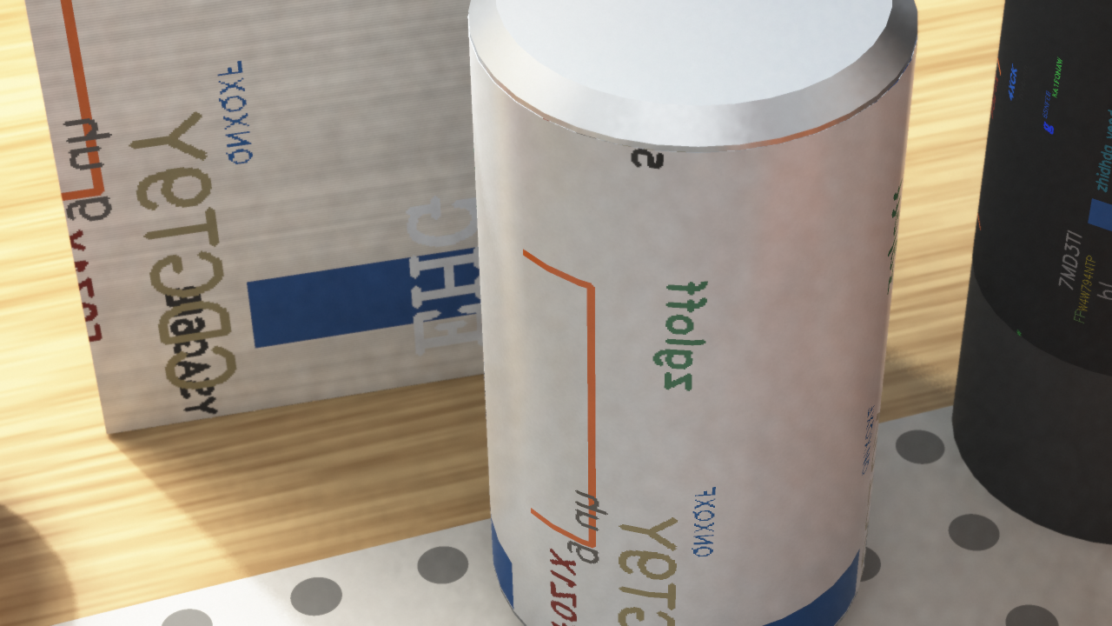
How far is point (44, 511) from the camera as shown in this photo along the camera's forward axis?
0.446 metres

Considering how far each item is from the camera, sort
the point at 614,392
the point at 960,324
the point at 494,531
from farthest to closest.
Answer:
the point at 960,324, the point at 494,531, the point at 614,392

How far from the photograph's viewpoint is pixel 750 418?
36.7 cm

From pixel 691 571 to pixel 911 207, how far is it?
0.148 metres

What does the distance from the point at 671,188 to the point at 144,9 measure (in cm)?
11.1

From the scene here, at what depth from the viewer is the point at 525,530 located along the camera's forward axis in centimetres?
40.0

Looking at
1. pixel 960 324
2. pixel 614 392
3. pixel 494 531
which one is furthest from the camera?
pixel 960 324

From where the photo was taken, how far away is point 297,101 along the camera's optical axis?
0.420 meters

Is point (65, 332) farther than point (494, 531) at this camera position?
Yes

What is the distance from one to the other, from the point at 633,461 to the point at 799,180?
2.27 inches

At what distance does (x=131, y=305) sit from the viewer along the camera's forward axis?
1.448 ft

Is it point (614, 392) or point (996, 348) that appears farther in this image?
point (996, 348)

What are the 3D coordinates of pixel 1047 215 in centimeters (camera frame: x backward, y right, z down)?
(-39.9, 8.1, -1.6)

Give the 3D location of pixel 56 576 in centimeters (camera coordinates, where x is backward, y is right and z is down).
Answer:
(-43.4, -9.0, 4.7)

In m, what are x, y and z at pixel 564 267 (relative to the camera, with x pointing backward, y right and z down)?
(-0.354, 0.001, -0.007)

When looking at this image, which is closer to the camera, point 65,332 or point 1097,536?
point 1097,536

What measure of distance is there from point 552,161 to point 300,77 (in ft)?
0.291

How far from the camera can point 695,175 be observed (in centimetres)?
33.5

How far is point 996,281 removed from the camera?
0.419 meters

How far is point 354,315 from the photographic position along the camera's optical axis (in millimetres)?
454

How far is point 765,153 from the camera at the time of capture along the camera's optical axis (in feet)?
1.095

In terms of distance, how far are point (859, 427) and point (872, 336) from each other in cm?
1.8

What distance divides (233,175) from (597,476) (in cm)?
9.4
